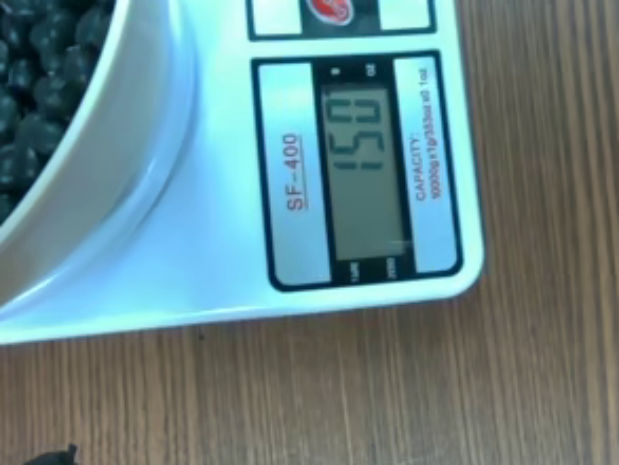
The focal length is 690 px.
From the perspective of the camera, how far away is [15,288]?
146mm

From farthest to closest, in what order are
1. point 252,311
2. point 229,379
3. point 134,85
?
point 229,379 → point 252,311 → point 134,85

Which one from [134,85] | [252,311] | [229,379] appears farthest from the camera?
[229,379]

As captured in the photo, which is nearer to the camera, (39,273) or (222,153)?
(39,273)

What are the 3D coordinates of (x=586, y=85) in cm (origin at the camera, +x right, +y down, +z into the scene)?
(9.0, -4.8, 21.3)

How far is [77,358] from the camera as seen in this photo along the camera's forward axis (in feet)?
0.740

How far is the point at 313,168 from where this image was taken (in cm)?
20.1

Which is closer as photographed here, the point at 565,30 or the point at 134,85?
the point at 134,85

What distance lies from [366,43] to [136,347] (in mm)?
117

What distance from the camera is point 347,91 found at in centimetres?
20.4

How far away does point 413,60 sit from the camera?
0.205 metres

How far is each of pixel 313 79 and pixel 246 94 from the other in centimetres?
2.0

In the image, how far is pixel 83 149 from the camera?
0.417 feet

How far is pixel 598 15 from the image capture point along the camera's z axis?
8.47 inches

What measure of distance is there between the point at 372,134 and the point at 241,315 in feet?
0.211

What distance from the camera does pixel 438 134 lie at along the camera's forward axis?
0.662ft

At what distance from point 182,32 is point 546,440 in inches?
6.35

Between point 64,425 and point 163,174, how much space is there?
8.6cm

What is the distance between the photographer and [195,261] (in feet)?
0.655

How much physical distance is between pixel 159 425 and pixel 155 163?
0.081m

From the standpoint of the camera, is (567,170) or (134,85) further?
(567,170)

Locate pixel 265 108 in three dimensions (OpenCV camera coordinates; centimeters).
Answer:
(-1.2, -3.6, 20.4)

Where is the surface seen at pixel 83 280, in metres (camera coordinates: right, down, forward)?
(-0.062, 0.013, 0.203)
